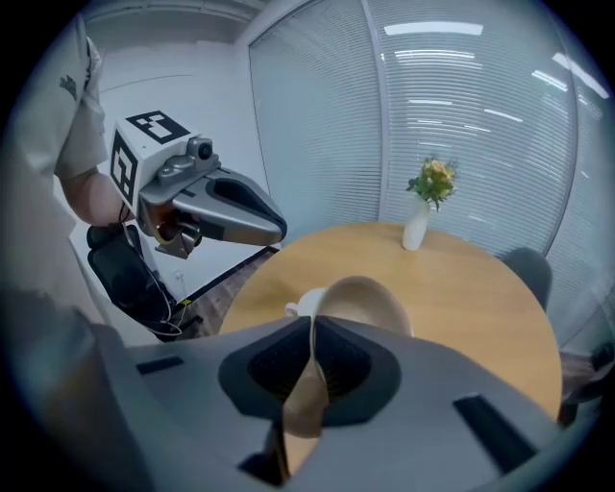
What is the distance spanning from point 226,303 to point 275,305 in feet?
3.918

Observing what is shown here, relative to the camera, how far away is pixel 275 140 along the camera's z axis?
1.038m

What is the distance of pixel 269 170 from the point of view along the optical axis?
1243 mm

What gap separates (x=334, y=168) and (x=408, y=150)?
45.6 centimetres

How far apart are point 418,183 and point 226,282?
5.866 feet

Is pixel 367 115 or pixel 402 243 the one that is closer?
pixel 402 243

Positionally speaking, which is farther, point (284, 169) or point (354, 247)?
point (284, 169)

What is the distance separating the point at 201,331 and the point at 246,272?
0.767 metres

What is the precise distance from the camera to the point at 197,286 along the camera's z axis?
1.253 meters

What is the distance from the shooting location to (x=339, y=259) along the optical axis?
48.1 cm

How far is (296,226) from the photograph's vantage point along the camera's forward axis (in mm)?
1383

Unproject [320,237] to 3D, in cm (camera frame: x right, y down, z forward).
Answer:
(3.7, -2.8, 62.1)

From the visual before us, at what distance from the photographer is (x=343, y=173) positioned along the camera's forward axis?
2.833ft

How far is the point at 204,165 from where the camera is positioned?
12.1 cm

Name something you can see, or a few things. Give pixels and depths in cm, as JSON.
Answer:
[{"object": "tan bowl", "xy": [365, 299], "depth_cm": 14.2}]

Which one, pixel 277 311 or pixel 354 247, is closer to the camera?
pixel 277 311

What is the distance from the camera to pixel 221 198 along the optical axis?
11.9 cm

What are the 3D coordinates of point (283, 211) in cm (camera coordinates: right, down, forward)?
(-27.4, -32.0, 139.3)
